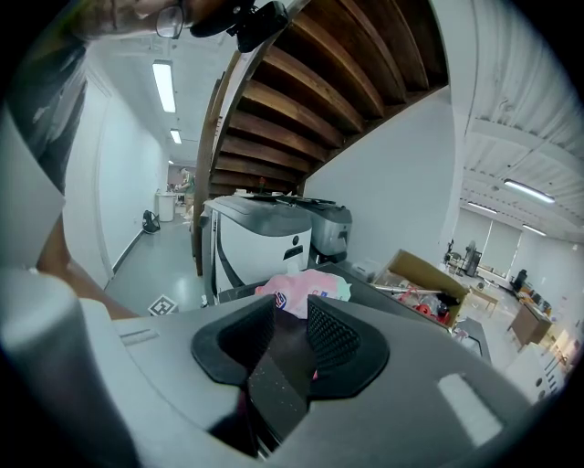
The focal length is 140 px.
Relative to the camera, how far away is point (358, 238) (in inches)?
55.83

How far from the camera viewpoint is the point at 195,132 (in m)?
2.899

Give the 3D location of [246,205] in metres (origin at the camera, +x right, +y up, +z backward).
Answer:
(-0.221, 0.117, -0.642)

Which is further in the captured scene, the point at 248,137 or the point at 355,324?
the point at 248,137

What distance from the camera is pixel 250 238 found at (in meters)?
0.563

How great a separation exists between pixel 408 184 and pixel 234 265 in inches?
58.40

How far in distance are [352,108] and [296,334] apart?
161.6 cm

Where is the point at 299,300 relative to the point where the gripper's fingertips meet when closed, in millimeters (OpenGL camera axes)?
(23, -101, -174)

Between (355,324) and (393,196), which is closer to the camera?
(355,324)

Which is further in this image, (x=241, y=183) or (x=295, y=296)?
(x=241, y=183)

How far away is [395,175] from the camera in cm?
105.9

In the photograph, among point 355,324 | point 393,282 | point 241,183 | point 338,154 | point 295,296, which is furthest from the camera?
point 241,183

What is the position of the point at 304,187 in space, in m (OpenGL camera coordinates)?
(0.171, 0.607, -1.952)

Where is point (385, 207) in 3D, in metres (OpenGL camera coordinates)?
(0.897, 0.216, -1.172)

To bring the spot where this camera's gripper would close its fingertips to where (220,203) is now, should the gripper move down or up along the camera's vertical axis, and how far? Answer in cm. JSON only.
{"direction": "up", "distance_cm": 19.7}

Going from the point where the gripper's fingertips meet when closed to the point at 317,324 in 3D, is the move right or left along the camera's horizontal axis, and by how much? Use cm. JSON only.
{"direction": "right", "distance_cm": 2.6}

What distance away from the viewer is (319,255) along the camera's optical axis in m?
1.162

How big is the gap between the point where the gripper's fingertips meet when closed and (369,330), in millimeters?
68

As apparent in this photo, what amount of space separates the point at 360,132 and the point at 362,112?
0.213 m

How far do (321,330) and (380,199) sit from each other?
1.442 meters

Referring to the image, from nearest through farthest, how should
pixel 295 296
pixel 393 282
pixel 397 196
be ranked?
pixel 295 296
pixel 393 282
pixel 397 196

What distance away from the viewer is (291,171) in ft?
6.093

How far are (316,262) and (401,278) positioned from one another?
2.216ft

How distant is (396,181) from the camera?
1.061 meters

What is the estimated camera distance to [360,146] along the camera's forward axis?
124.9 cm

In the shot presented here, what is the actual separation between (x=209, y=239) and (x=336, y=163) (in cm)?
152.2

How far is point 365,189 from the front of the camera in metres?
1.297
